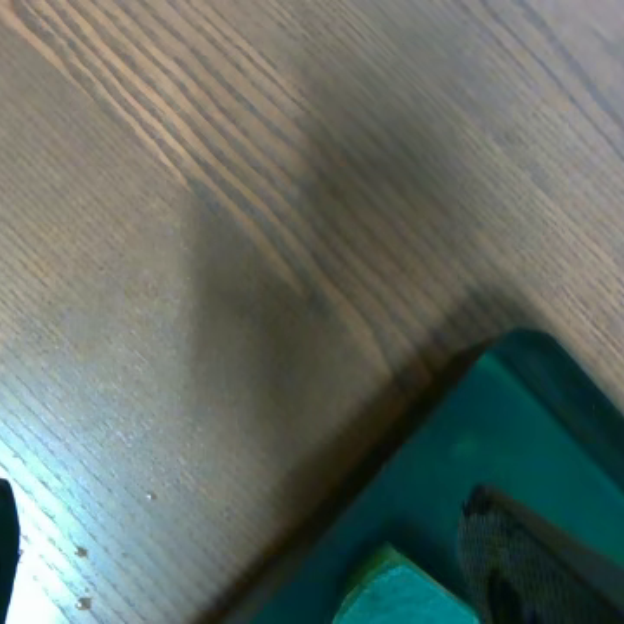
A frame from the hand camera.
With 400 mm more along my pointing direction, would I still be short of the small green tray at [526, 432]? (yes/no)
No

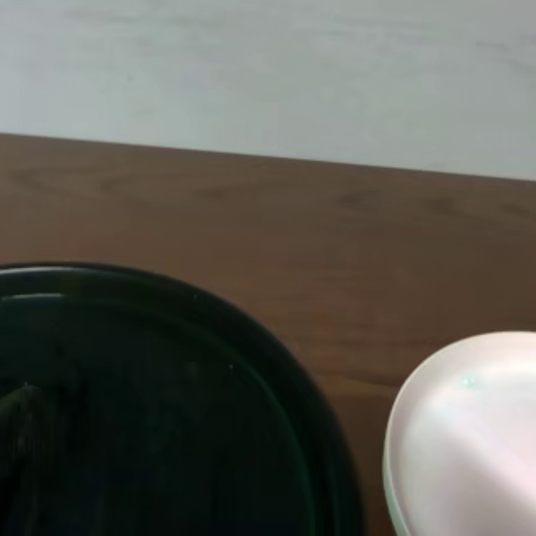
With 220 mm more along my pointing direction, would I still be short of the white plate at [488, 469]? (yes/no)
No

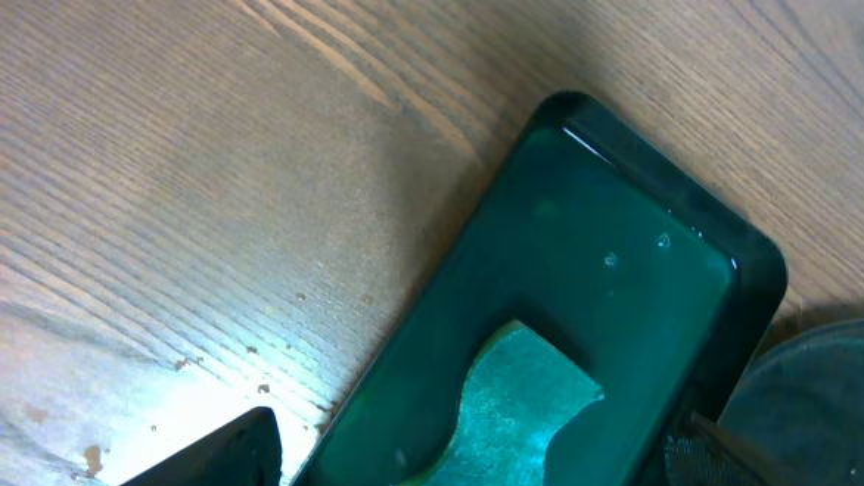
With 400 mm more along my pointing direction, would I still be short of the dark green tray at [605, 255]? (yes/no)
No

